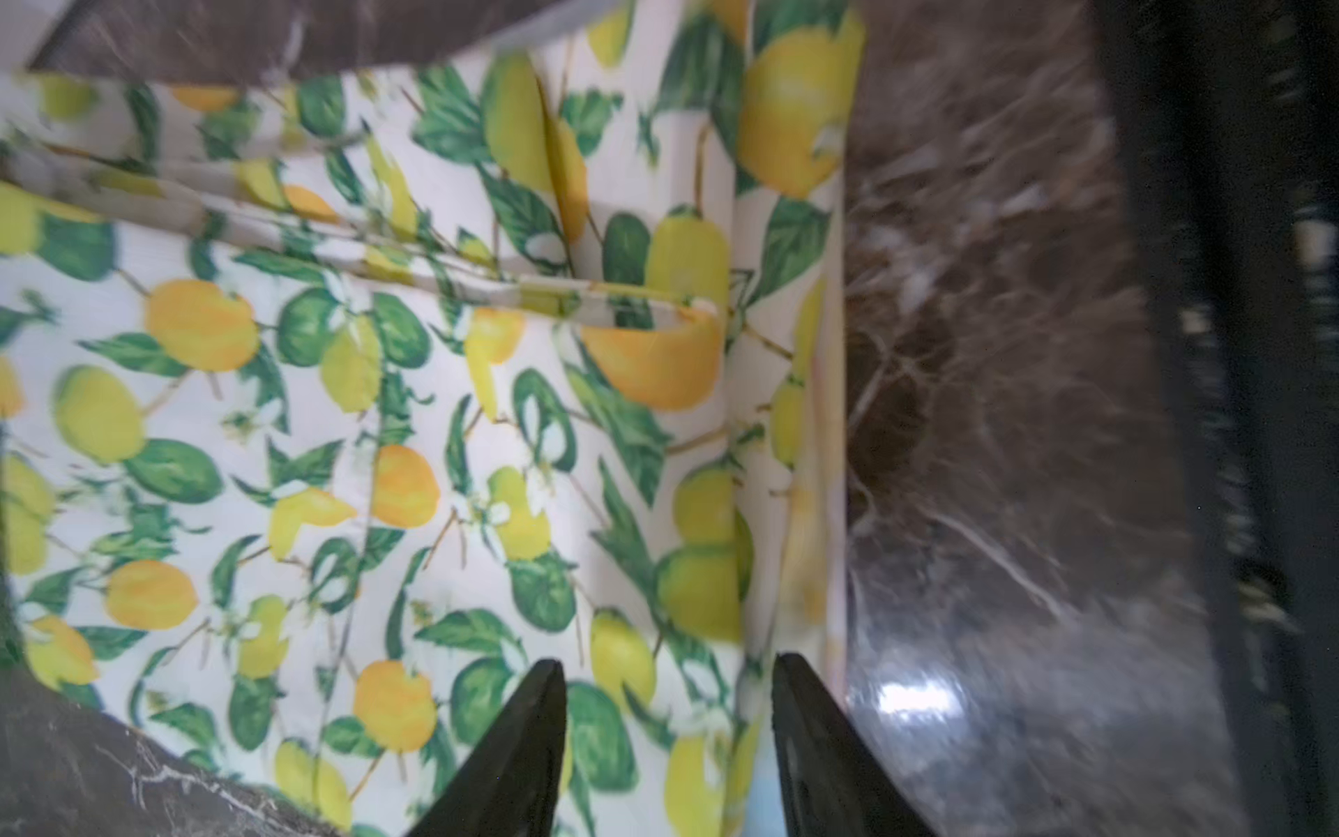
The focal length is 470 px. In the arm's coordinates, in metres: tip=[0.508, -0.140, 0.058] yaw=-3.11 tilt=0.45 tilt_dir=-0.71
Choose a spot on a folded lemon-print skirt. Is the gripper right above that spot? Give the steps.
Folded lemon-print skirt: pixel (363, 434)
Going straight down, the gripper lands at: (669, 683)
Offset right in the picture ≈ -0.088 m
Offset up in the picture ≈ 0.041 m
Picture right, in the arm's axes = (cos(yaw), sin(yaw)) = (cos(-3.11), sin(-3.11)) = (-1.000, -0.032)
Picture up, in the arm's axes = (-sin(yaw), cos(yaw)) = (0.032, -1.000)
Move = offset right × picture right + offset up × picture up = -0.088 × (-1.000, -0.032) + 0.041 × (0.032, -1.000) = (0.089, -0.038) m
Goal = tip + move = (0.508, -0.140) + (0.089, -0.038) = (0.597, -0.178) m
Length of the move = √(0.089² + (-0.038)²) = 0.097 m
Lined up (within 0.02 m)? 0.097 ≥ 0.02, so no
